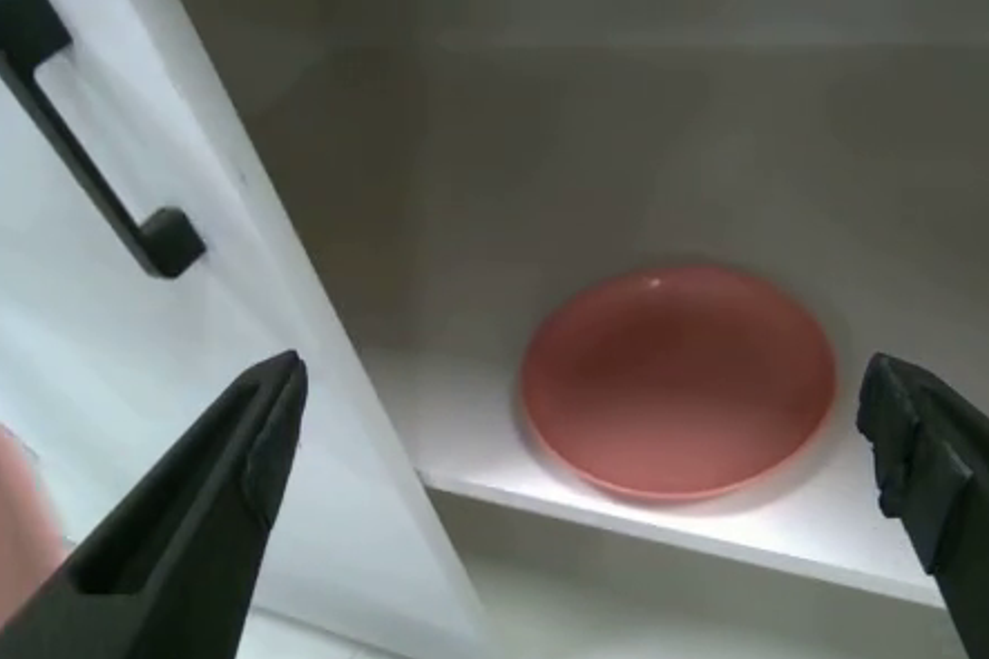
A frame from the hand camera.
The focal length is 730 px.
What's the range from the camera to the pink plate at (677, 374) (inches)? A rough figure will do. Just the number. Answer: 15
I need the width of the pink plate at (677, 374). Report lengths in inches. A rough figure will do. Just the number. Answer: 6
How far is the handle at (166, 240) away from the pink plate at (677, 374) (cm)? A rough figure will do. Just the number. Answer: 25
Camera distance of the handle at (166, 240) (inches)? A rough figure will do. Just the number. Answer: 10
